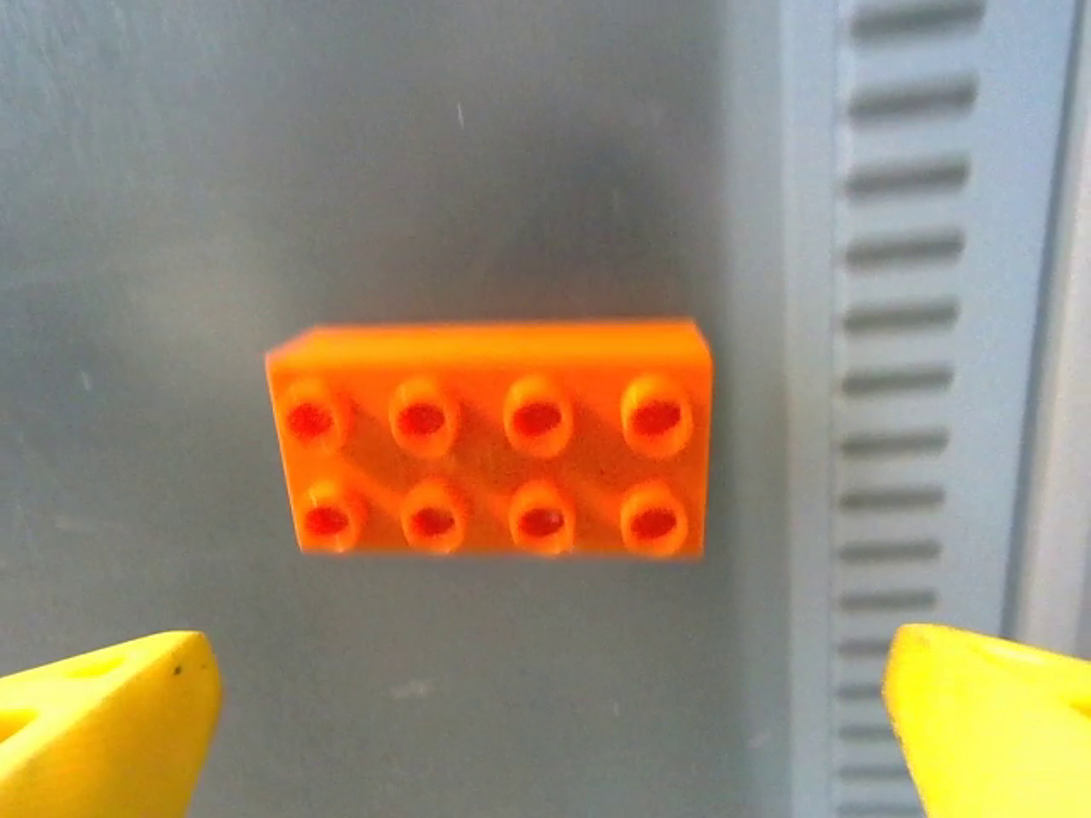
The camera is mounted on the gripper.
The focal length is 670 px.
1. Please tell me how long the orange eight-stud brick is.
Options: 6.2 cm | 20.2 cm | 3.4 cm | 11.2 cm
6.2 cm
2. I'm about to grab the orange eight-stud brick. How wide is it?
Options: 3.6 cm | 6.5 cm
3.6 cm
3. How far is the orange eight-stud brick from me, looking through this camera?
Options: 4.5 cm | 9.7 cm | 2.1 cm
9.7 cm
